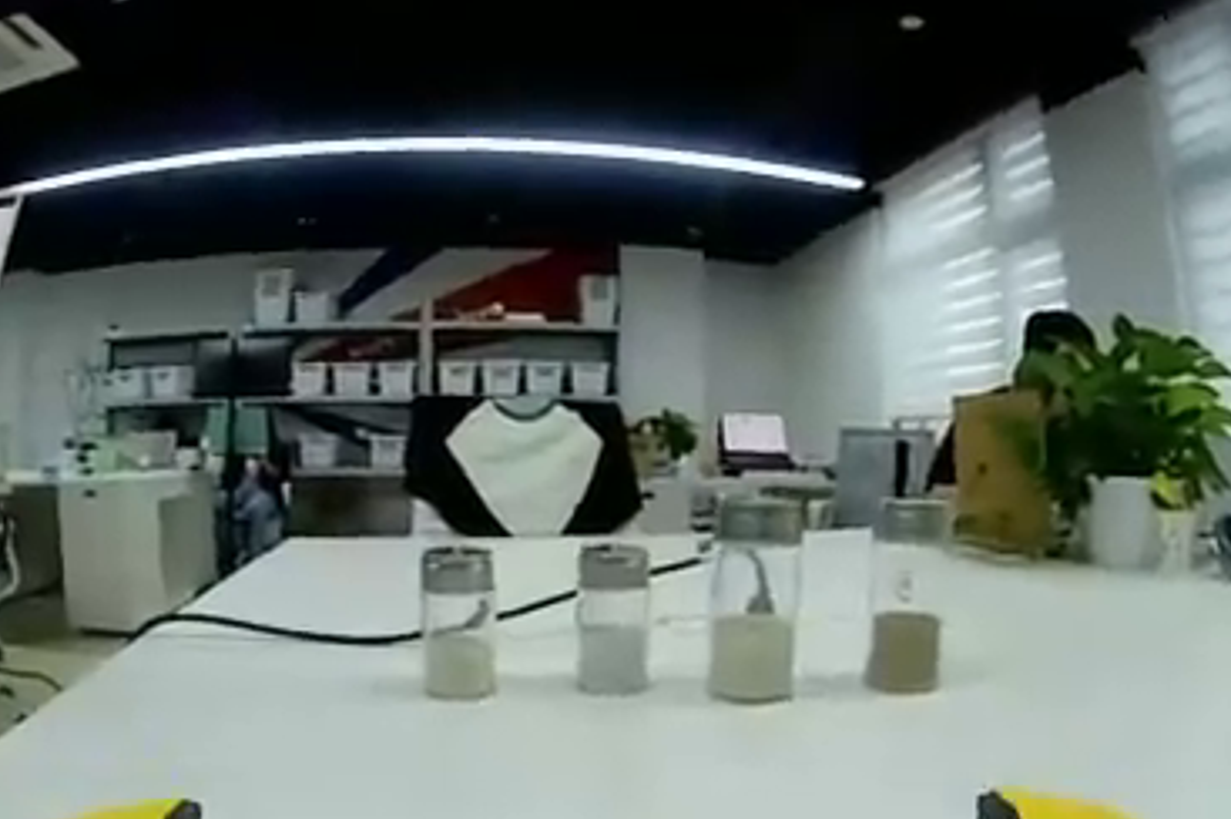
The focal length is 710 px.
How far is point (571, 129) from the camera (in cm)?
366.2
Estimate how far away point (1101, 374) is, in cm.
78.8
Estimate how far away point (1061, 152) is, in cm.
239.1
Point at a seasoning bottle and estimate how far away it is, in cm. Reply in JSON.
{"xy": [756, 579], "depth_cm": 39.6}
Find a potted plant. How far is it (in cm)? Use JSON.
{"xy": [1135, 411], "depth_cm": 72.8}
